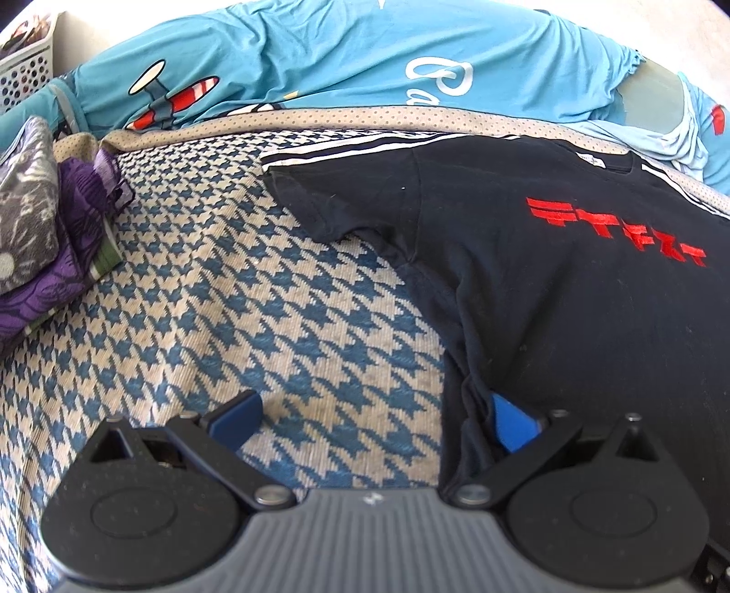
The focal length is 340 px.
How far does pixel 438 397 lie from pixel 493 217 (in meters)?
0.14

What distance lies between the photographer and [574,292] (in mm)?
186

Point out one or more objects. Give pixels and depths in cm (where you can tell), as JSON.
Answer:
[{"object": "light blue sheet", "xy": [347, 55], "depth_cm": 31.4}, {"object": "houndstooth bed cover", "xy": [256, 319], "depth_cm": 18.7}, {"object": "striped black garment", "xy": [347, 151], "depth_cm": 28.6}, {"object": "black T-shirt", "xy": [570, 297], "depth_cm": 18.3}, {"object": "white basket", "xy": [23, 69]}]

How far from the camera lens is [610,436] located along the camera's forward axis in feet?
0.25

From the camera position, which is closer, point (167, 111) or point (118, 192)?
point (118, 192)

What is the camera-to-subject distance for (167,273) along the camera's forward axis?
0.21m

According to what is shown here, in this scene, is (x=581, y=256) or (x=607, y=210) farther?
(x=607, y=210)

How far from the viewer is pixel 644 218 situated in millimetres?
239

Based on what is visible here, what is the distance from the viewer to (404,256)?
19.9cm

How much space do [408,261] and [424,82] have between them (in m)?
0.27

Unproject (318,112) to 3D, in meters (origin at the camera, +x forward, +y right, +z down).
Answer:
(0.333, -0.061, -0.228)

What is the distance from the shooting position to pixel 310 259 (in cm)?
21.5

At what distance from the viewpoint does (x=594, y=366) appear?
155 millimetres

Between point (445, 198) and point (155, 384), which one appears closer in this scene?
point (155, 384)

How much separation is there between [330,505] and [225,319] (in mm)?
150

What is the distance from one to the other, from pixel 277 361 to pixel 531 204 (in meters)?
0.21

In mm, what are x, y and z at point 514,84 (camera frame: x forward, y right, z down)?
(312, 169, -274)

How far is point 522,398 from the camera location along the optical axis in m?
0.14
